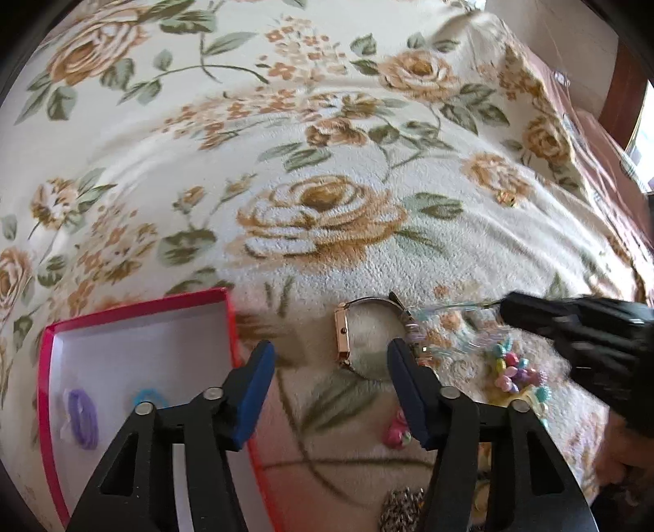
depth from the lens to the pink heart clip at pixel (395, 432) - 138 mm
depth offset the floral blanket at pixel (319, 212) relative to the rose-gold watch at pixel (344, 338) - 76 mm
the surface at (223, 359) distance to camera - 161 mm
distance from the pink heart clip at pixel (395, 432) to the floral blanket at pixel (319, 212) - 197 mm
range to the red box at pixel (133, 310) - 159 mm
